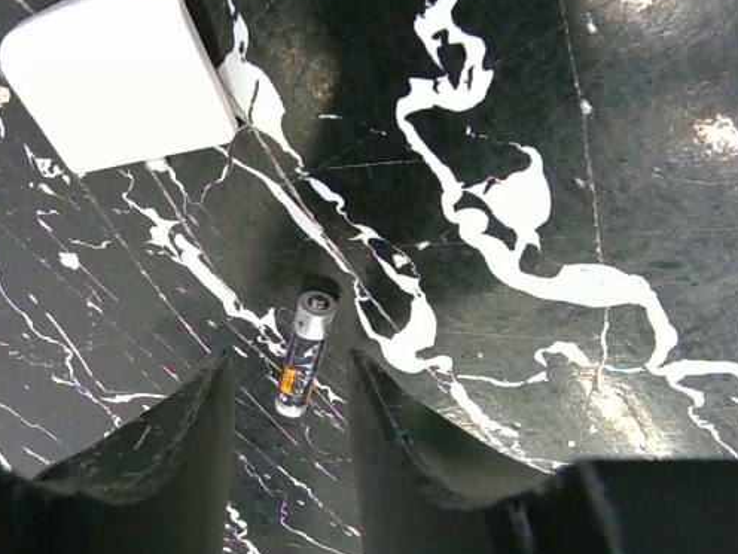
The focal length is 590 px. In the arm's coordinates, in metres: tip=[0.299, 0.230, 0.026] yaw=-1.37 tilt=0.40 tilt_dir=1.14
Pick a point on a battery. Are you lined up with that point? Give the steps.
Battery: pixel (316, 311)
Where the gripper would land: (302, 350)
Offset right in the picture ≈ 0.003 m
Offset up in the picture ≈ 0.014 m
Picture right, in the arm's axes = (cos(yaw), sin(yaw)) = (cos(-1.37), sin(-1.37)) = (0.199, -0.980)
Picture up, in the arm's axes = (-sin(yaw), cos(yaw)) = (0.980, 0.199)
Move = offset right · picture right + offset up · picture up = 0.003 · (0.199, -0.980) + 0.014 · (0.980, 0.199) = (0.014, 0.000) m
New position = tip + move = (0.299, 0.230) + (0.014, 0.000) = (0.313, 0.230) m
Distance to move = √(0.014² + 0.000²) = 0.014 m
Lined up (within 0.02 m)? 0.014 < 0.02, so yes
